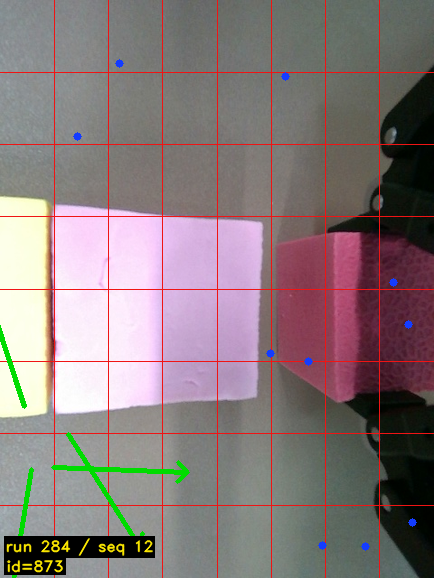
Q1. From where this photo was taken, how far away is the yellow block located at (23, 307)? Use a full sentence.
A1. The scene depth at the yellow block located at (23, 307) is 9.2 cm.

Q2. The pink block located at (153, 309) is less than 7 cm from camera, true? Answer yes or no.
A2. No

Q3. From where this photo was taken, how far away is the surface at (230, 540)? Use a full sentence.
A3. The distance between the lens and the surface at (230, 540) is 18.4 cm.

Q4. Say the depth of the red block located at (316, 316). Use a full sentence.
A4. The estimated depth of the red block located at (316, 316) from the camera is 13.2 cm.

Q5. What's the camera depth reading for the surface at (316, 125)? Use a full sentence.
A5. From where the picture was taken, the surface at (316, 125) is about 17.8 cm away.

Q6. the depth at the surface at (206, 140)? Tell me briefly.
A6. The surface at (206, 140) is at a depth of 16.0 cm.

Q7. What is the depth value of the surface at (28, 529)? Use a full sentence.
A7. The estimated depth of the surface at (28, 529) from the camera is 15.1 cm.

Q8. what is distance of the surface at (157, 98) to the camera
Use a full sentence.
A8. The surface at (157, 98) lies at roughly 15.2 cm from the camera.

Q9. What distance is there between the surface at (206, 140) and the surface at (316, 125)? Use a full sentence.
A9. Going straight from the surface at (206, 140) to the surface at (316, 125) covers 6.0 cm.

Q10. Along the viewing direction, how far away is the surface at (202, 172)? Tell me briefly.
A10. The surface at (202, 172) sits 16.1 cm from the camera.

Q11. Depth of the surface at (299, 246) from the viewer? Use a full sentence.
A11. In camera coordinates, the surface at (299, 246) has a depth of 14.7 cm.

